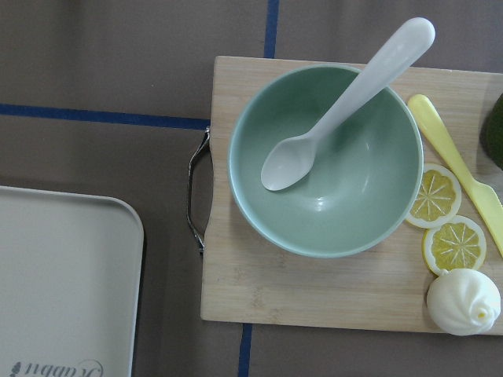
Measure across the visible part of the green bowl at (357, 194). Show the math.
Real span ≈ 13.5 cm
Opposite edges: (241, 113), (408, 210)
Span in the image = sqrt((408 - 241)^2 + (210 - 113)^2) = 193 px
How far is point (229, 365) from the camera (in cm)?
34.7
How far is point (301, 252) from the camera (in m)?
0.254
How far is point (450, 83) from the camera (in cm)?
32.7
